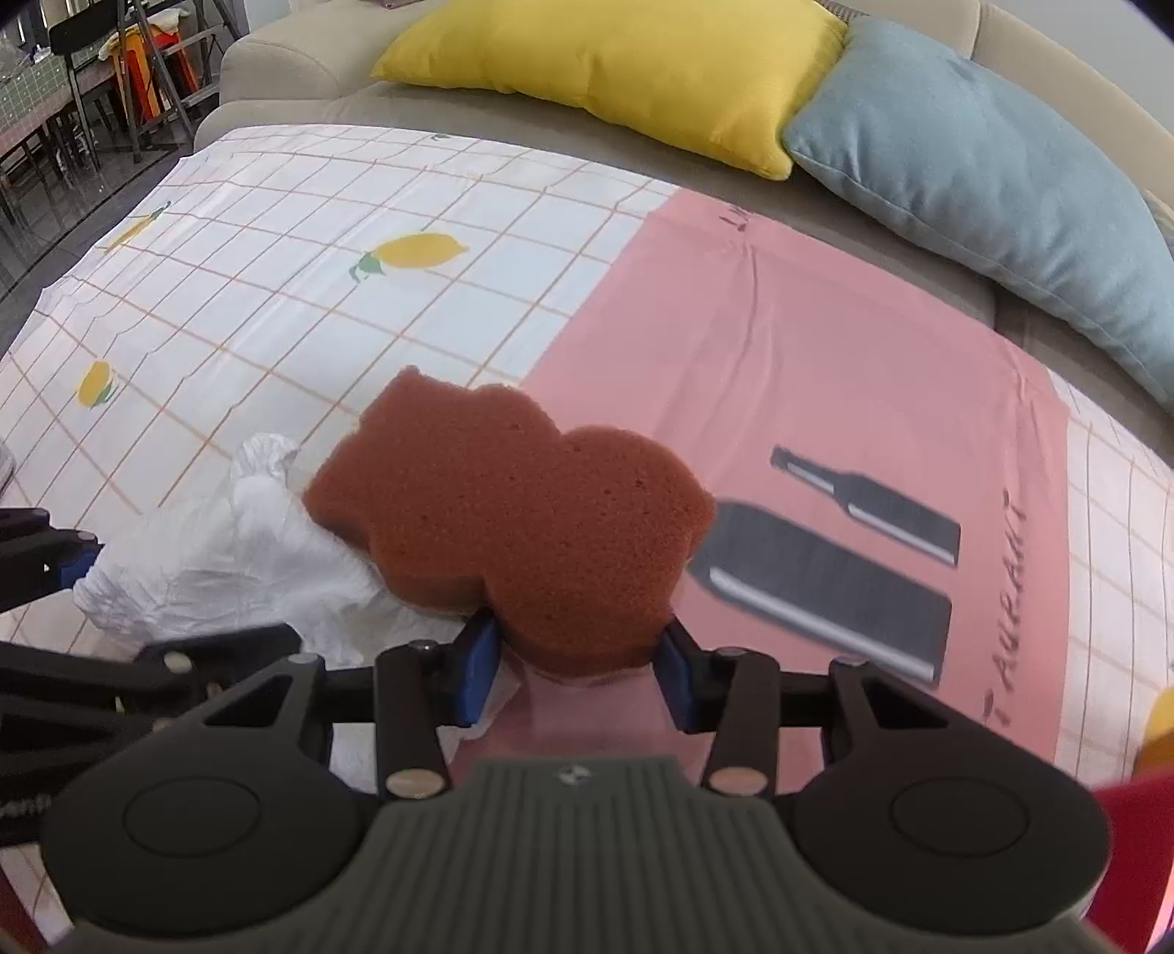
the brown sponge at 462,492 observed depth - 14.4 centimeters
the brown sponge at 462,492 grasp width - 5.7 centimeters
